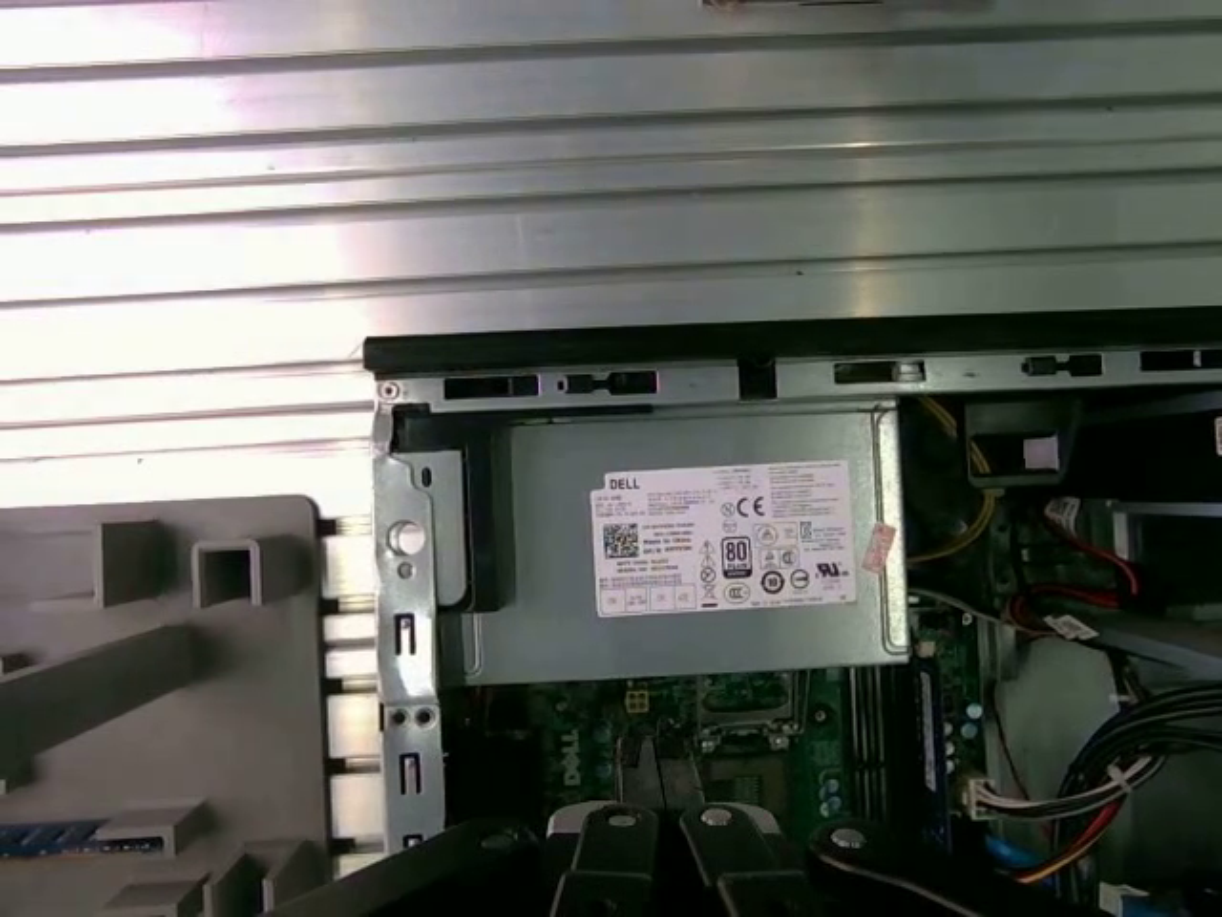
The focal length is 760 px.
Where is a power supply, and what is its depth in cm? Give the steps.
Position in the image: (669, 554)
Edge pixels: (436, 530), (900, 508)
Size in pixels = √((900 − 436)² + (530 − 508)²) = 465 px
Physical size ≈ 13.6 cm
Depth = focal length × physical size / size in pixels = 760 × 13.6 / 465 = 22.2 cm
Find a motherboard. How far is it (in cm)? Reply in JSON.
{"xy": [764, 734], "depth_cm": 35.9}
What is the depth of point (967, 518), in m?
0.380
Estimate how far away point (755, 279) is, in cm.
38.9
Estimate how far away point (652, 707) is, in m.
0.361
